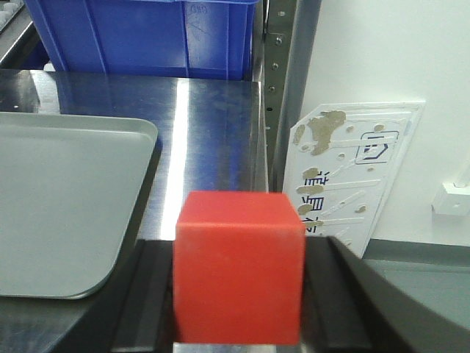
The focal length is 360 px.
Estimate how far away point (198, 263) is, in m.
0.09
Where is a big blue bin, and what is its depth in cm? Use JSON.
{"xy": [193, 38], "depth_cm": 53.5}
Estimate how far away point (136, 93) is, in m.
0.54
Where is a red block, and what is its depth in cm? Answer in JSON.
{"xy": [240, 240], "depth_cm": 8.9}
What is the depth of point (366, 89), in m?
0.81
